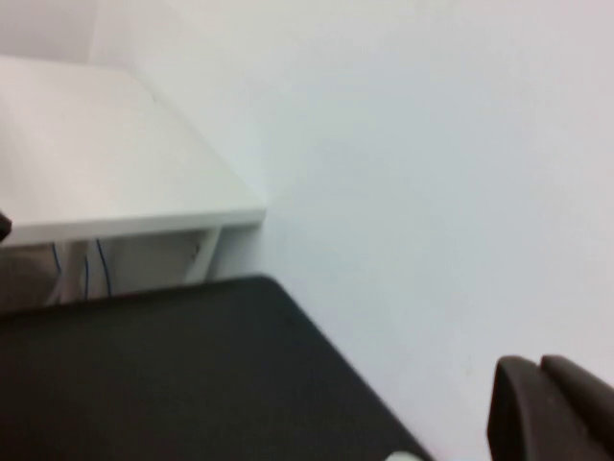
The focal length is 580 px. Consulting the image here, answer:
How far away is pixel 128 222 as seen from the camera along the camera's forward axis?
0.928 metres

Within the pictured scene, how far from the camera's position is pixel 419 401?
31.82 inches

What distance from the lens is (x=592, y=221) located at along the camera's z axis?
62.0cm

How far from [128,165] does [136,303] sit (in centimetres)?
30.2

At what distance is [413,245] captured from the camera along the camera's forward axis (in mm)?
804

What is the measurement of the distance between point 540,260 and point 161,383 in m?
0.492

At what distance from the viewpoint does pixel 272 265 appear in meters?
1.054

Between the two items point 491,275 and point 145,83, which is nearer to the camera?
point 491,275

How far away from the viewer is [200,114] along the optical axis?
3.963ft

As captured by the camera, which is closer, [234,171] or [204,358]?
[204,358]

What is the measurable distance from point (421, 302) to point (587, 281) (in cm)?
22.6

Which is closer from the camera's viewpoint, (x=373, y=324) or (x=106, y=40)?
(x=373, y=324)

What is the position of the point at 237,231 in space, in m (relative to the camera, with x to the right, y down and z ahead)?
(-0.121, -0.011, 1.134)

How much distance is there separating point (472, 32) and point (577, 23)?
5.05 inches

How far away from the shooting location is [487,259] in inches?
28.29

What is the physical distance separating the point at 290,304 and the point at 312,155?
26.0cm

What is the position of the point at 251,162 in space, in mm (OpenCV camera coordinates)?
(-89, -141, 1087)

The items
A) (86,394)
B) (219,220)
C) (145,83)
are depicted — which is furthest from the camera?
(145,83)

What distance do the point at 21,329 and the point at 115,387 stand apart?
14.8cm

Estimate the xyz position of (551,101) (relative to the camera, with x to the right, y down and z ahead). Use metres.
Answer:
(0.279, -0.151, 0.647)

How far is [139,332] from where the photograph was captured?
2.706ft

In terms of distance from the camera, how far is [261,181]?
1070mm

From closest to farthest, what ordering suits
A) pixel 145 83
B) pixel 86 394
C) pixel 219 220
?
pixel 86 394 → pixel 219 220 → pixel 145 83
